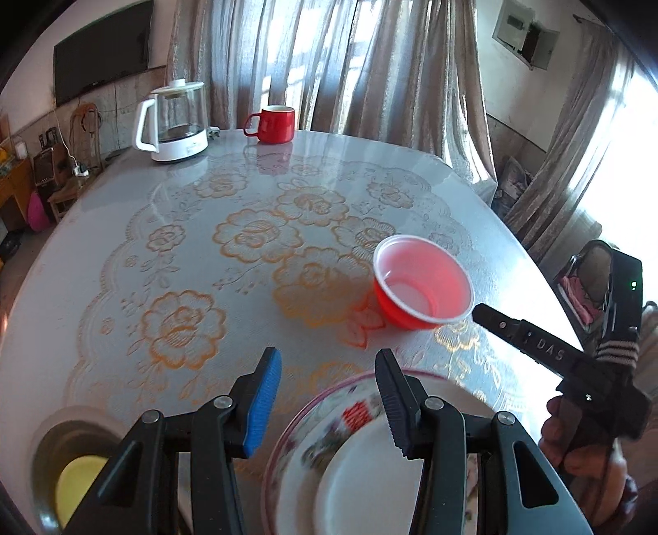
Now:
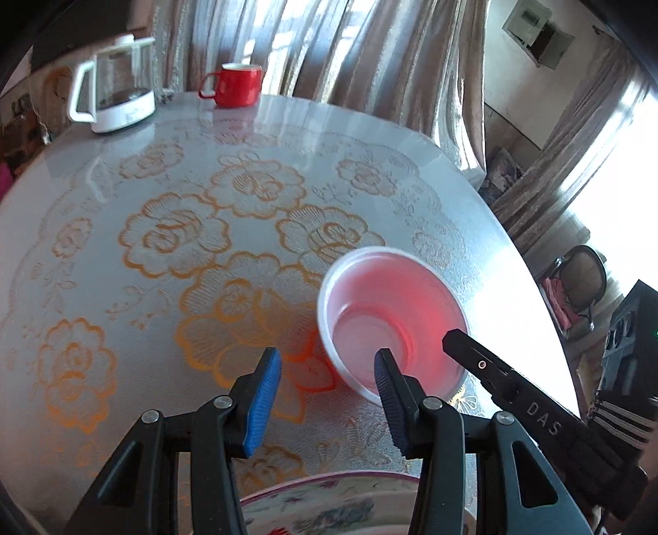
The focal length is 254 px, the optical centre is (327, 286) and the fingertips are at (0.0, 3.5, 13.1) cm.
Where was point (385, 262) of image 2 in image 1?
[411, 245]
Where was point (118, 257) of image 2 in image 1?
[216, 250]
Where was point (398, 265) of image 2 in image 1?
[420, 247]
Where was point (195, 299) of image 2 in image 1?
[284, 275]
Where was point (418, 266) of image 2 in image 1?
[434, 247]
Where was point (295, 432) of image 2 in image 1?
[361, 354]
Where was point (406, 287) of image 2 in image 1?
[428, 263]
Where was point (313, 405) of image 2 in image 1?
[372, 337]
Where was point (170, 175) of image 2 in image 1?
[242, 196]
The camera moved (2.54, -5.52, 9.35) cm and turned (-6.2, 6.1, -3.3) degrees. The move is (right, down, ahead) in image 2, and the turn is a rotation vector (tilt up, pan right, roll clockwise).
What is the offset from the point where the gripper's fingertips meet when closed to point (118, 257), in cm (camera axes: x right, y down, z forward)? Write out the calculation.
Match in image 1: (216, 250)
Lens distortion: too large to triangulate
Depth by eye ≈ 16.6 cm
Right of the camera ≈ -18.5 cm
Down from the camera ≈ -2.6 cm
Offset = (right, down, depth) − fingertips = (-18.5, -2.6, 16.6) − (0.0, 3.5, 13.1) = (-18.5, -6.1, 3.5) cm
Would the fingertips close on that exact spot? no
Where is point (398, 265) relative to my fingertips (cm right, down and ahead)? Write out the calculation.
Match in image 1: (420, 247)
Lens distortion: too large to triangulate
Depth by eye ≈ 18.4 cm
Right of the camera ≈ 5.3 cm
Down from the camera ≈ -1.6 cm
Offset = (right, down, depth) − fingertips = (5.3, -1.6, 18.4) − (0.0, 3.5, 13.1) = (5.3, -5.1, 5.3) cm
Would the fingertips close on that exact spot? no
